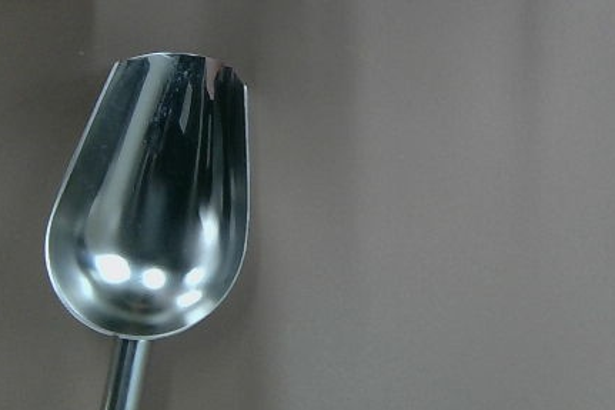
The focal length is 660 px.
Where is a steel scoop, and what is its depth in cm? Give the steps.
Pixel: (149, 223)
Edges: (46, 239), (223, 299)
Apparent span = √((223 - 46)² + (299 - 239)²) = 187 px
Actual span ≈ 9.1 cm
Distance = focal length · actual span / apparent span = 660 · 9.1 / 187 = 32.1 cm
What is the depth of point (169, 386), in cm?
37.0
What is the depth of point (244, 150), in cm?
35.0
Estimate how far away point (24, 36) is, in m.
0.357
